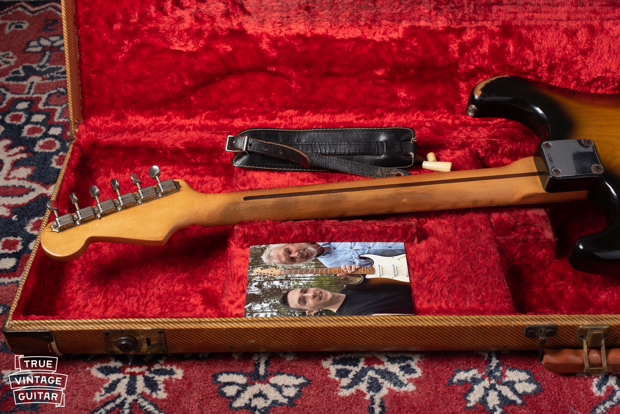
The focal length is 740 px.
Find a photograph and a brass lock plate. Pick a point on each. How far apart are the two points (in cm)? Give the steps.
Photograph: at (328, 280), depth: about 84.2 cm
Brass lock plate: at (136, 339), depth: about 79.5 cm
Gap in the image plane: about 21.6 cm
Depth gap = 84.2 - 79.5 = 4.7 cm
Distance = sqrt(gap in the image plane^2 + depth gap^2) = sqrt(21.6^2 + 4.7^2) = 22.1 cm
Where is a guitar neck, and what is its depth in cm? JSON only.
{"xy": [309, 205], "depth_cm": 87.4}
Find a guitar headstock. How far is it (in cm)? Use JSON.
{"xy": [120, 217], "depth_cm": 81.6}
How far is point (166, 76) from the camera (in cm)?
96.3
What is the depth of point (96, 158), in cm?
99.7
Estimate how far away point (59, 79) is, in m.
1.295
